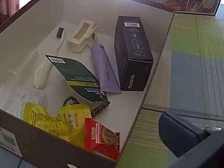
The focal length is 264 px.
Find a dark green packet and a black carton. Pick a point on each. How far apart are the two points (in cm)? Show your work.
Dark green packet: at (76, 77), depth ≈ 44.0 cm
Black carton: at (132, 54), depth ≈ 44.0 cm
Difference in the image plane ≈ 10.3 cm
Depth difference = 44.0 - 44.0 = 0.0 cm
Distance = √(difference in the image plane² + depth difference²) = √(10.3² + 0.0²) = 10.3 cm
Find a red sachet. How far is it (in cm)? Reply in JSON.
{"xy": [102, 139], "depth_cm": 36.4}
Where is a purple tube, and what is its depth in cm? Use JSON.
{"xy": [106, 71], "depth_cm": 48.7}
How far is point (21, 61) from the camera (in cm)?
52.0
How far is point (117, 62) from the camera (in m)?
0.53
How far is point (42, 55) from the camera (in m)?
0.54
